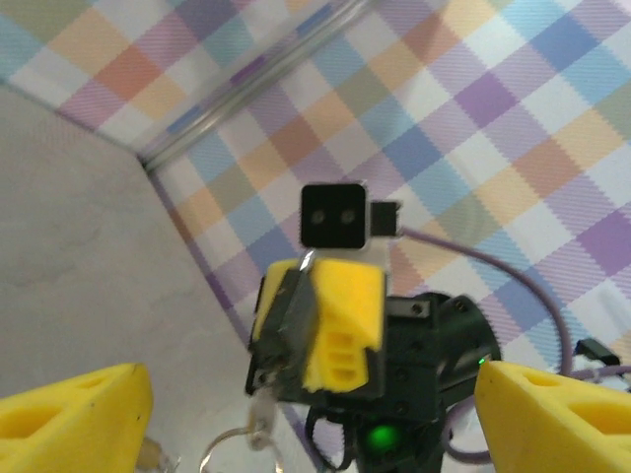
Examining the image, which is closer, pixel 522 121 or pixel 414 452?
pixel 414 452

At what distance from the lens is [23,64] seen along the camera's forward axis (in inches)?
21.72

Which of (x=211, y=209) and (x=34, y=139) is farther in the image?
(x=211, y=209)

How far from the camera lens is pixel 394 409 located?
182 millimetres

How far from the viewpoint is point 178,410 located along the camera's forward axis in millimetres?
443

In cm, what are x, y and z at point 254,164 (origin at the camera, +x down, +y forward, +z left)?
(-16.3, 85.7, 12.2)

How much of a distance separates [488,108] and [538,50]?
0.488ft

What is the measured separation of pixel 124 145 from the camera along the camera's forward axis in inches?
31.81

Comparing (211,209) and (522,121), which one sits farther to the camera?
(211,209)

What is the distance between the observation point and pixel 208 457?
416 millimetres

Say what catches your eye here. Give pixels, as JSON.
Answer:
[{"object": "thin key ring", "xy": [235, 452]}]

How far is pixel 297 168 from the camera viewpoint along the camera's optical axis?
2.736 ft

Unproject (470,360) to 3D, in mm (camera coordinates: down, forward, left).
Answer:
(82, 259, -108)

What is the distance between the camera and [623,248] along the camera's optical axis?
67.6 centimetres

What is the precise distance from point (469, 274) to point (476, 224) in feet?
0.32

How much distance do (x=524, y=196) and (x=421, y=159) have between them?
0.20 m

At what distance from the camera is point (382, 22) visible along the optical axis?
2.745 ft

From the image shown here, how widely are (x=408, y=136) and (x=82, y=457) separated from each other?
800 mm
